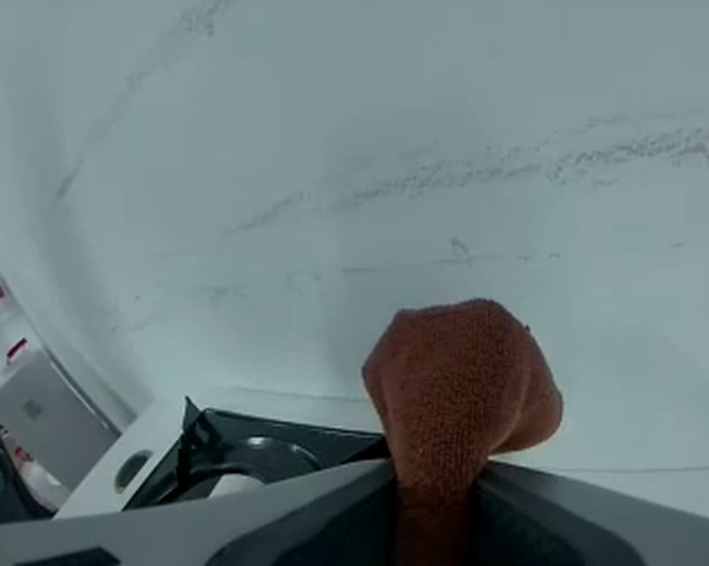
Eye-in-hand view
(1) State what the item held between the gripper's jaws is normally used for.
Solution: It is normally used for wiping and cleaning surfaces.
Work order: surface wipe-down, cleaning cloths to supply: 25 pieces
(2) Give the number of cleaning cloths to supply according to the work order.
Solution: The work order calls for 25 pieces.
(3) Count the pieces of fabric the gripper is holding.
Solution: The gripper is holding one piece of fabric.
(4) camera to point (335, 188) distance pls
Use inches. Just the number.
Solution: 6.1
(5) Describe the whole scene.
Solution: A gripper holds a bunched reddish-brown cloth in front of a pale surface with grey streaks and smudges. A dark, angular object with a rounded part sits near the bottom, and a grey object and some red-and-white items are at the left edge.
